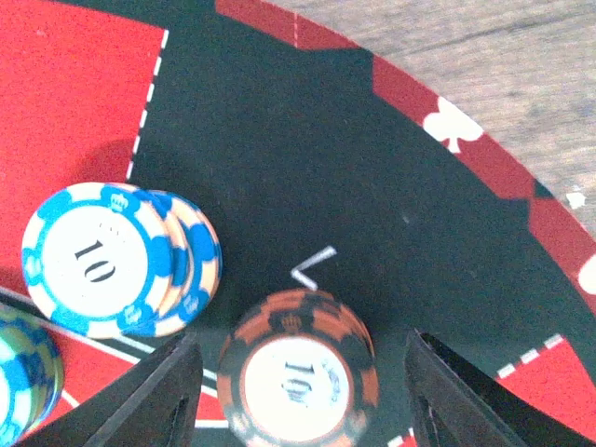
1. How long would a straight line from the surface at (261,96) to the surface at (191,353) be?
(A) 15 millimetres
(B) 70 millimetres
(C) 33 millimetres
(B)
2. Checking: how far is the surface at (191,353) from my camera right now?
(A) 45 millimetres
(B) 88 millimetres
(B)
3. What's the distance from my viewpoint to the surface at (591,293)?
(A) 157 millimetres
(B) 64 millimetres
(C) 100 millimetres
(C)
